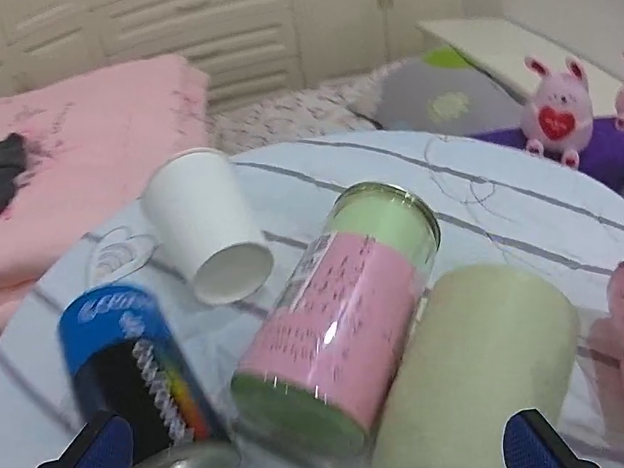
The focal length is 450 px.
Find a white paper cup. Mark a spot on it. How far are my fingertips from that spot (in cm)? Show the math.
Where the fingertips would meet: pixel (314, 401), depth ≈ 13.1 cm
White paper cup: pixel (197, 210), depth ≈ 26.2 cm
Ahead = object depth - fingertip depth = 26.2 - 13.1 = 13.1 cm
Right of the fingertips ≈ -7.1 cm
Down from the fingertips ≈ -7.9 cm
Distance = √(ahead² + right² + down²) = √(13.1² + (-7.1)² + (-7.9)²) = 16.9 cm
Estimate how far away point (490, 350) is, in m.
0.161
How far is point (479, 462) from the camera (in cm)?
14.1
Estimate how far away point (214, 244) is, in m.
0.248
